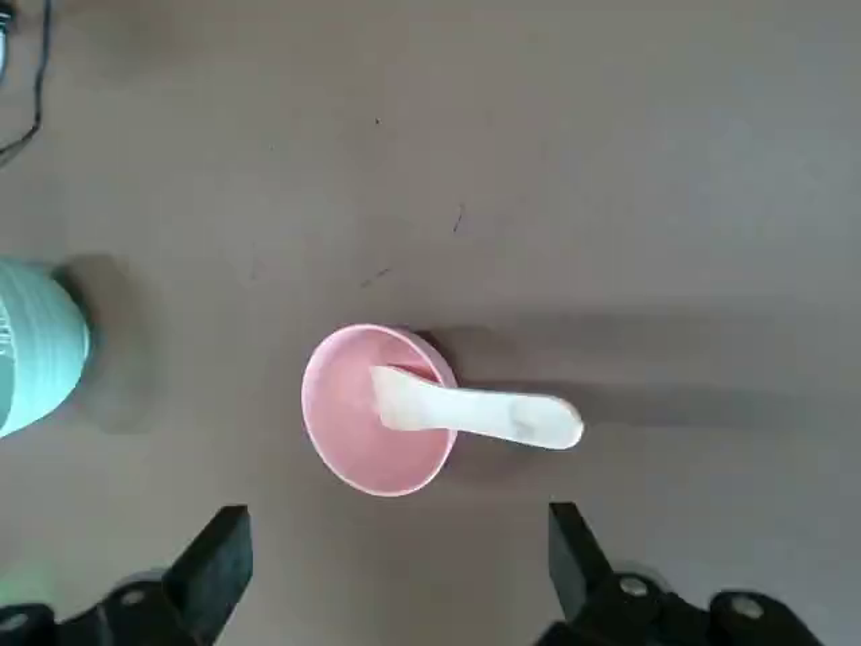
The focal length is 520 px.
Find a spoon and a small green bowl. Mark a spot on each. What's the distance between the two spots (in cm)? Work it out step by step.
Spoon: pixel (413, 403), depth ≈ 35.6 cm
Small green bowl: pixel (43, 326), depth ≈ 50.1 cm
Difference in the image plane ≈ 36.8 cm
Depth difference = 50.1 - 35.6 = 14.5 cm
Total distance = √(difference in the image plane² + depth difference²) = √(36.8² + 14.5²) = 39.6 cm
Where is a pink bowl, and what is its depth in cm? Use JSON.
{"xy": [381, 460], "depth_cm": 38.0}
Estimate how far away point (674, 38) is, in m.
0.294
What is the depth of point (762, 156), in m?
0.283
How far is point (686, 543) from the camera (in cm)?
32.7
